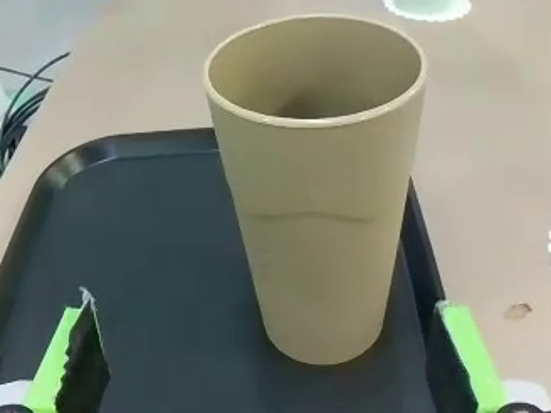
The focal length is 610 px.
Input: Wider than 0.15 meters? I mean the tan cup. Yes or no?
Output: No
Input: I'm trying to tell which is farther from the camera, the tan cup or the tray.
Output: tray
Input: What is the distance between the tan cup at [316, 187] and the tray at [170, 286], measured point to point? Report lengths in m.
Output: 0.166
